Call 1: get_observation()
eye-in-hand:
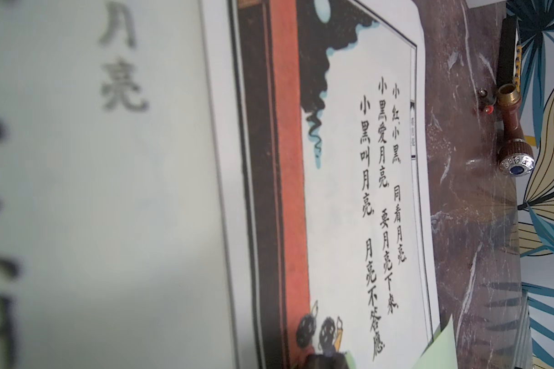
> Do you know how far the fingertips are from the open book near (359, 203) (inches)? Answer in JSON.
{"result_in": 2.2}
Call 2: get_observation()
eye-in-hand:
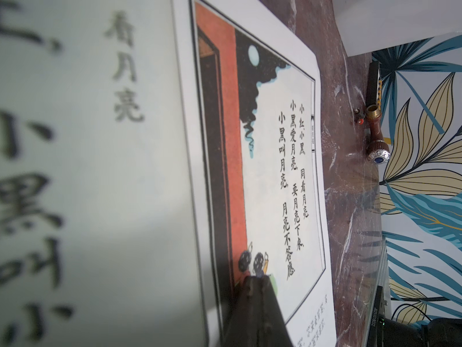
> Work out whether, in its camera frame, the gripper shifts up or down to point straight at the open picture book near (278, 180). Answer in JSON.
{"result": "up"}
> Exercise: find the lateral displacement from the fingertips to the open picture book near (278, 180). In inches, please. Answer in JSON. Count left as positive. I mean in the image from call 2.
{"left_in": -0.6}
